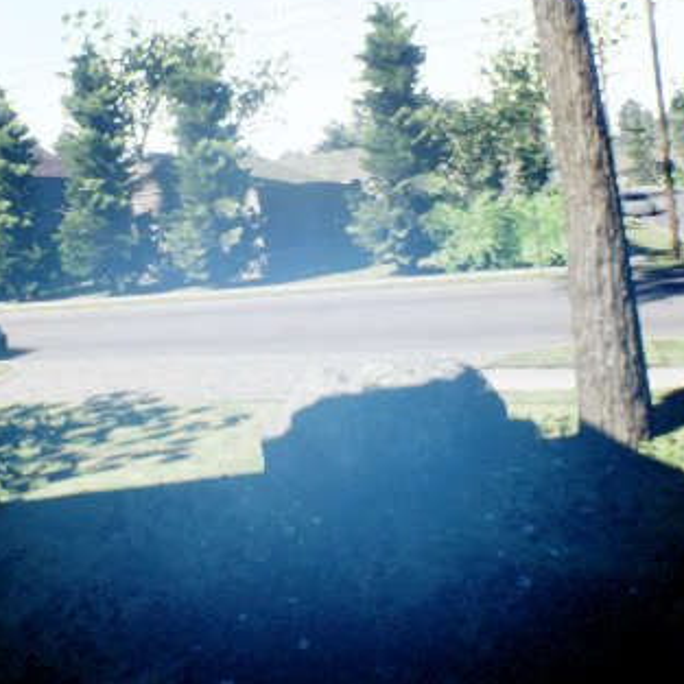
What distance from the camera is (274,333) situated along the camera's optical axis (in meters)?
18.3

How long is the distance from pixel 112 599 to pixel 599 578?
402 centimetres

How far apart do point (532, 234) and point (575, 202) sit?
1748 centimetres

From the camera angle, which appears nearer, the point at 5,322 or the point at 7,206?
the point at 5,322

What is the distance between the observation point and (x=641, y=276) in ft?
71.4

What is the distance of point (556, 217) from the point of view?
2521cm

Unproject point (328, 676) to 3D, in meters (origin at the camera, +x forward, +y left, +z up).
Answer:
(5.27, 0.13, -2.20)

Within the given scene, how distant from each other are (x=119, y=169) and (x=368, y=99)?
1214 centimetres

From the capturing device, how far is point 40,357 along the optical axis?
18099 millimetres

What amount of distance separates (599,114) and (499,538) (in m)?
4.94

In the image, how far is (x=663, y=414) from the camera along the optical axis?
32.4 feet

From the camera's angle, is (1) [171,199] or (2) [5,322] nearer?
(2) [5,322]

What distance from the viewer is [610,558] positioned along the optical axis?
6510 mm

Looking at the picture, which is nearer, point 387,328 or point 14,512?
point 14,512

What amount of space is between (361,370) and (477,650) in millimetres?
4001

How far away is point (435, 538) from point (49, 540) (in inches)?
159

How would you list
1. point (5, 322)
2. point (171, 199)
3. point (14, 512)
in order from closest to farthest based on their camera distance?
1. point (14, 512)
2. point (5, 322)
3. point (171, 199)

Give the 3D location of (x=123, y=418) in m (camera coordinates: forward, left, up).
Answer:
(11.85, 3.71, -1.23)

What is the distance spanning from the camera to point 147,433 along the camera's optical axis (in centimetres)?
1091

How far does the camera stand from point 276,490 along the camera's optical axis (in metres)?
8.41

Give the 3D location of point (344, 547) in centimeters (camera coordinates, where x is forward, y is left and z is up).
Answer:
(700, 3, -184)

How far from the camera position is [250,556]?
696 centimetres

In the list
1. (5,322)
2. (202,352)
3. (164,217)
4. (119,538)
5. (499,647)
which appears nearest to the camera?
(499,647)
